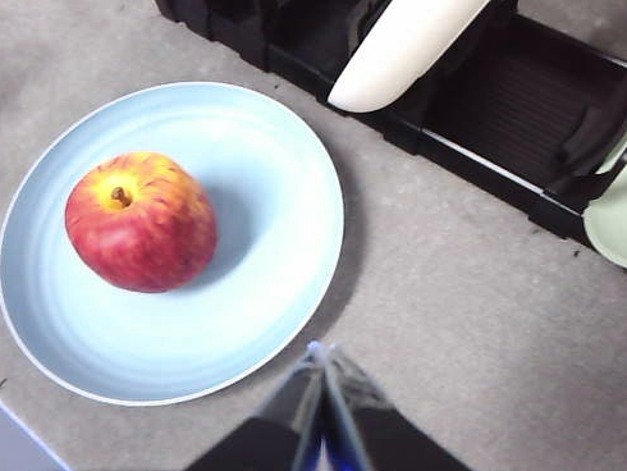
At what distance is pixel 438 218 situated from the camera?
338 mm

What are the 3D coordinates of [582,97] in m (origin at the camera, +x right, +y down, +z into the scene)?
(0.166, -0.085, 0.356)

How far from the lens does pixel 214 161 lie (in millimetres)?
370

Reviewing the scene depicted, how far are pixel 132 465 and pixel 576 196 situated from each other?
27.2 cm

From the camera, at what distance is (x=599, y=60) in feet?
1.15

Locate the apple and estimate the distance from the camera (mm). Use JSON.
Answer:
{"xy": [142, 222], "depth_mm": 279}

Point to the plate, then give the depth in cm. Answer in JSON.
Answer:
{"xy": [265, 269], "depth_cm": 33.3}

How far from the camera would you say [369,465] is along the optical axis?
8.2cm

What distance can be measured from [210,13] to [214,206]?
137mm

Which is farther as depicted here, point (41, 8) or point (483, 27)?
point (41, 8)

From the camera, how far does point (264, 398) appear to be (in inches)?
12.13

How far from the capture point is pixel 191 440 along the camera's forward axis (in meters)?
0.30

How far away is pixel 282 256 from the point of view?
33.4cm

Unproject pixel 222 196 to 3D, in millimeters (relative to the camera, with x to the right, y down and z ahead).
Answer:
(-57, -24, 360)

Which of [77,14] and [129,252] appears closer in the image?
[129,252]

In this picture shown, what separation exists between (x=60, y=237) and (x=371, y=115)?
0.20 metres

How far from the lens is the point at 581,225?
0.31 meters

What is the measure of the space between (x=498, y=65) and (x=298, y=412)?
0.33 metres

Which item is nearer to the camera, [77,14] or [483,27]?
[483,27]
